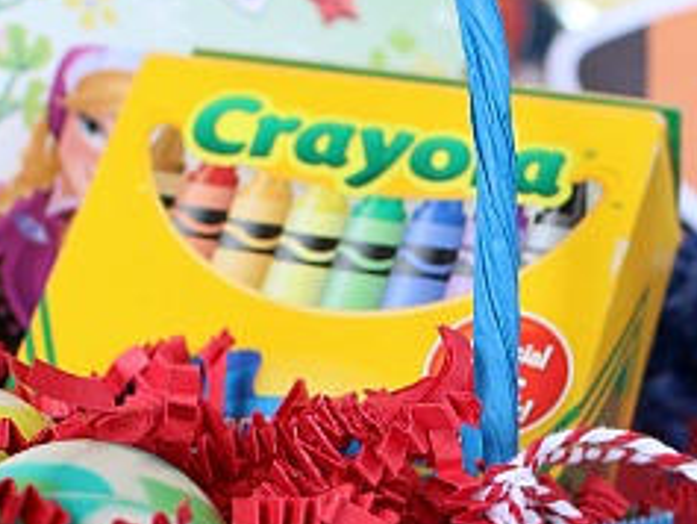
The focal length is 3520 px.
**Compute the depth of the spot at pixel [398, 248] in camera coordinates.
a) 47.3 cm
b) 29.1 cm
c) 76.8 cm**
a) 47.3 cm

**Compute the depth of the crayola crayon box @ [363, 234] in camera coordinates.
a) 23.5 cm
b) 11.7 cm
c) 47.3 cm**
c) 47.3 cm

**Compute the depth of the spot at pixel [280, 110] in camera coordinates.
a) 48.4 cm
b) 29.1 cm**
a) 48.4 cm

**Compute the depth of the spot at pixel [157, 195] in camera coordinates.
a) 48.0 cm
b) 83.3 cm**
a) 48.0 cm

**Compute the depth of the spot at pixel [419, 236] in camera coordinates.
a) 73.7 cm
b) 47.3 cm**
b) 47.3 cm

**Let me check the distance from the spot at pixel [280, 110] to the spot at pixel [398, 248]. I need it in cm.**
2.8 cm

